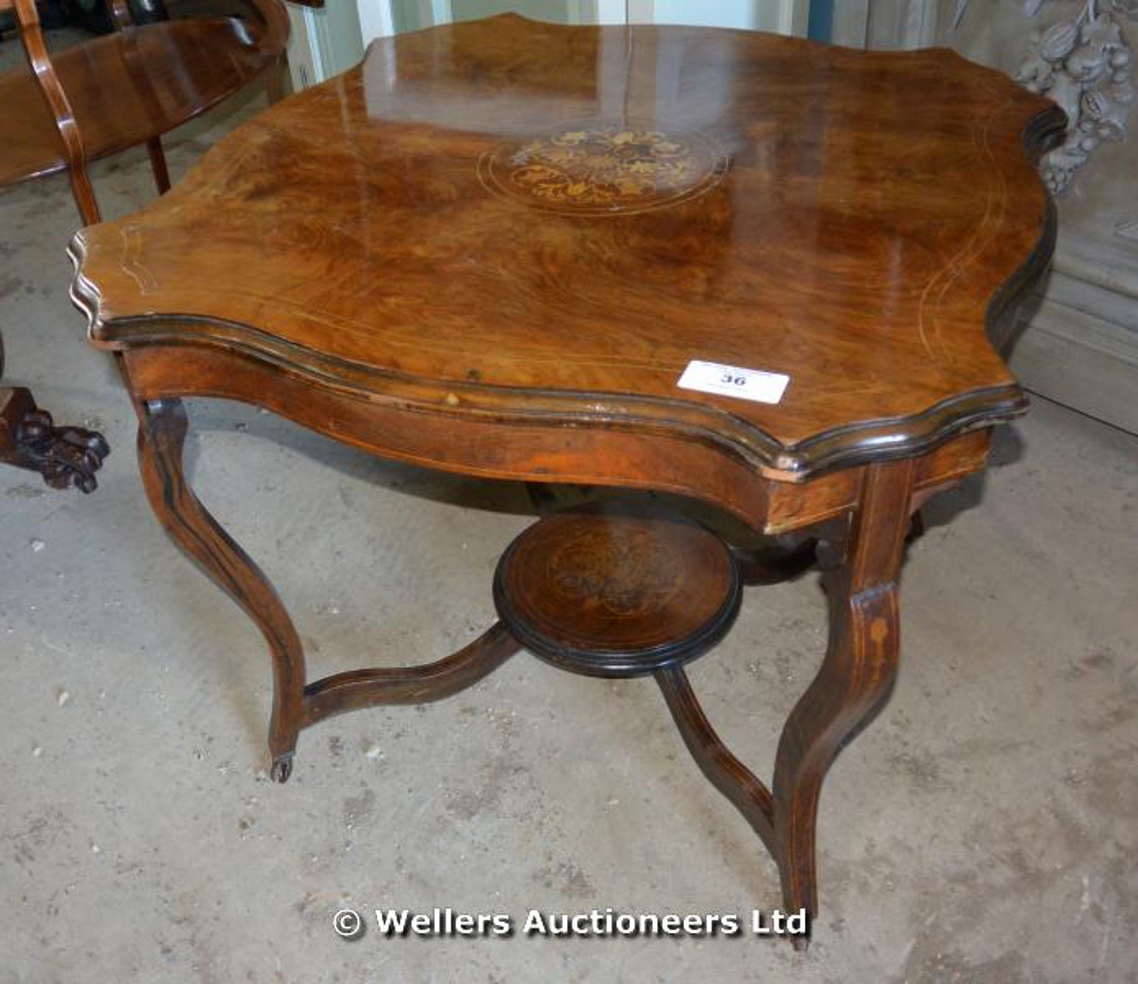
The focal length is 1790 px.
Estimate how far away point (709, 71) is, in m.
2.209
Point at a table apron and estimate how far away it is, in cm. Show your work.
Pixel: (530, 445)
Edges: (123, 373), (983, 464)
Span in the image = sqrt((983 - 123)^2 + (464 - 373)^2) = 865 px
Real span ≈ 77.9 cm
Depth = focal length * real span / span in the image = 1790 * 77.9 / 865 = 161.2 cm
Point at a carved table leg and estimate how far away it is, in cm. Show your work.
Pixel: (830, 691)
Edges: (794, 943), (902, 461)
Span in the image = sqrt((902 - 794)^2 + (943 - 461)^2) = 494 px
Real span ≈ 47.0 cm
Depth = focal length * real span / span in the image = 1790 * 47.0 / 494 = 170.3 cm
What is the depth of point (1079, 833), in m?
2.059
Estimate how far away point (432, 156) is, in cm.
199.7
